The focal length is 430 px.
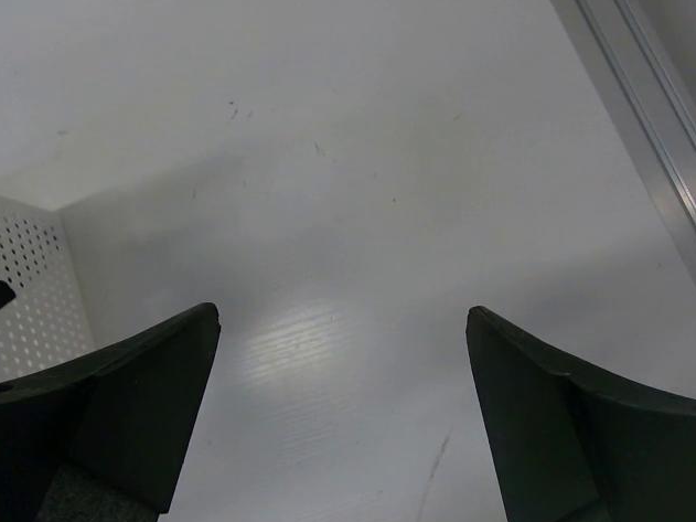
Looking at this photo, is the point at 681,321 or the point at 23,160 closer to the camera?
the point at 681,321

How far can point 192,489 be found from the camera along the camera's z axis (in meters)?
0.35

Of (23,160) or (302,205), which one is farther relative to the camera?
(23,160)

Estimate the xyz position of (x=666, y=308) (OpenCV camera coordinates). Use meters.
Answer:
(0.241, 0.036, 0.319)

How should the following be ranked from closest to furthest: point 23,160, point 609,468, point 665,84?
point 609,468 < point 665,84 < point 23,160

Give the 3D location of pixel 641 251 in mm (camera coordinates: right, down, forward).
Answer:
(227, -8, 327)

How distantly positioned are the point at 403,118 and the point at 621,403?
1.101ft

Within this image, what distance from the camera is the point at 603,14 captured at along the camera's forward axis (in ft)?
1.19

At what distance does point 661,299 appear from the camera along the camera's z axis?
12.62 inches

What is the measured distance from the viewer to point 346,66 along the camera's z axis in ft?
1.26

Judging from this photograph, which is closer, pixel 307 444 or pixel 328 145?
pixel 307 444

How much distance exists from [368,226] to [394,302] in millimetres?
66

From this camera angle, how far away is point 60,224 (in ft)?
1.31

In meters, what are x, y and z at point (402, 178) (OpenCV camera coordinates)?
(0.045, -0.069, 0.361)

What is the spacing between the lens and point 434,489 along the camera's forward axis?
0.32 meters

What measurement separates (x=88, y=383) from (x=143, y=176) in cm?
35.6

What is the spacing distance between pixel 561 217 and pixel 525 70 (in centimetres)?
13.1

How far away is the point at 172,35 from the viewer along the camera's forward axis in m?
0.41

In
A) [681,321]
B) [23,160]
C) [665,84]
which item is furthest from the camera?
[23,160]

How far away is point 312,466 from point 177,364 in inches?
10.14

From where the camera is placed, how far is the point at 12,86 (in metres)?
0.43

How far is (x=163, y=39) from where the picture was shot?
41.3cm

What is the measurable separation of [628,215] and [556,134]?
0.09 m
